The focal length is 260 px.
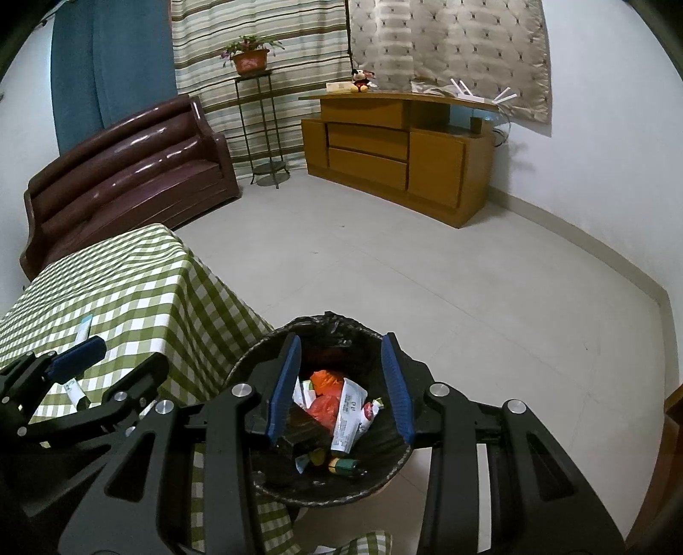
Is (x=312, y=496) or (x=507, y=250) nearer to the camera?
(x=312, y=496)

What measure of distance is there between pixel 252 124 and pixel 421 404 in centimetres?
217.6

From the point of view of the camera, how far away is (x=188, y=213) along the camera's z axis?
154.8 centimetres

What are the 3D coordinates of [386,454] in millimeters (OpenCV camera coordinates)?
(44, 179, 218)

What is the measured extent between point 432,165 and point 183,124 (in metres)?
1.897

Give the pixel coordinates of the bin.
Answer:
(255, 477)

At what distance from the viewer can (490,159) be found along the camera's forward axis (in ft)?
3.896

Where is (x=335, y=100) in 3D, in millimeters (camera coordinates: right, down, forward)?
(-37, -1036, 1313)

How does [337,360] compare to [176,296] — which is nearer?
[176,296]

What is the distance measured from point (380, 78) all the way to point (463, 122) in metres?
0.723

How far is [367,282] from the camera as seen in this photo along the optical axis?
103.3 centimetres

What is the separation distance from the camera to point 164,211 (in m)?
1.411

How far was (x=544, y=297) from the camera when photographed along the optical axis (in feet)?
2.845

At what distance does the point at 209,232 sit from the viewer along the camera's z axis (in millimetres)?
1456

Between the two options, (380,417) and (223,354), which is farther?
(223,354)

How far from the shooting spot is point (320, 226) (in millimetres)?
1371

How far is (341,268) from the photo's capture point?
1.106 metres

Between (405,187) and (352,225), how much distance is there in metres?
0.365
